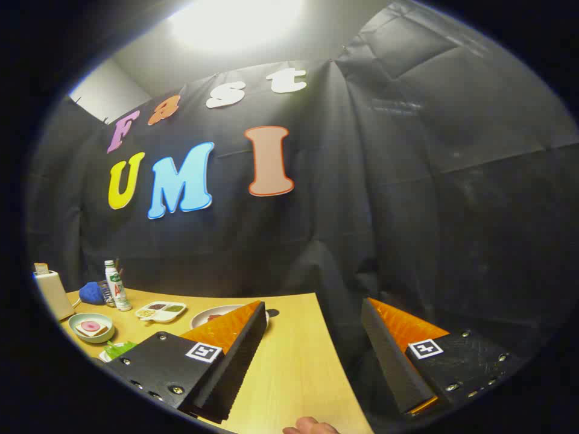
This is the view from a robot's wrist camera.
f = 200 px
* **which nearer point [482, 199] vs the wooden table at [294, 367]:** the wooden table at [294, 367]
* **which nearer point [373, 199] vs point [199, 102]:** point [373, 199]
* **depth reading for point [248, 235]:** 679 mm
